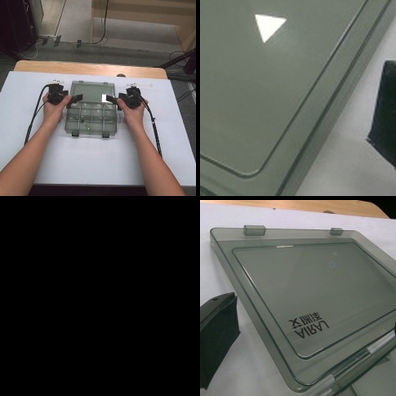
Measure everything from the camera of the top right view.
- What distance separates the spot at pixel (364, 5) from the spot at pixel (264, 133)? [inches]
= 2.9
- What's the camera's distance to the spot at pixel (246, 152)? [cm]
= 14.4
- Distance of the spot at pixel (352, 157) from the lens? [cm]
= 13.6
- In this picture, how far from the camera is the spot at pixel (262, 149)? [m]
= 0.144
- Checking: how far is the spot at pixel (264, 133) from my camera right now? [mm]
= 147
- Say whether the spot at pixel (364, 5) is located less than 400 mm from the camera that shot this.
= Yes
